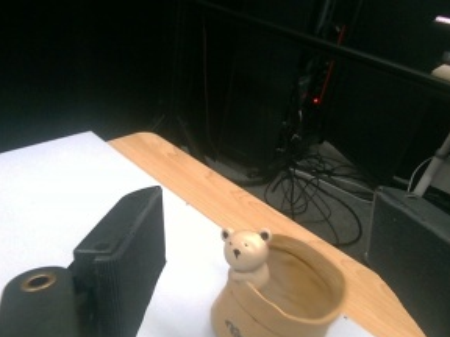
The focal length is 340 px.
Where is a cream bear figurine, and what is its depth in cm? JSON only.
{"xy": [247, 244], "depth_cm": 20.1}
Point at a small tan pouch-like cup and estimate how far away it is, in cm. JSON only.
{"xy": [272, 322], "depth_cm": 20.1}
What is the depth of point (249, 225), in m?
0.393
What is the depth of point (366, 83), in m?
1.629
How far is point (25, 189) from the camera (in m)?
0.351
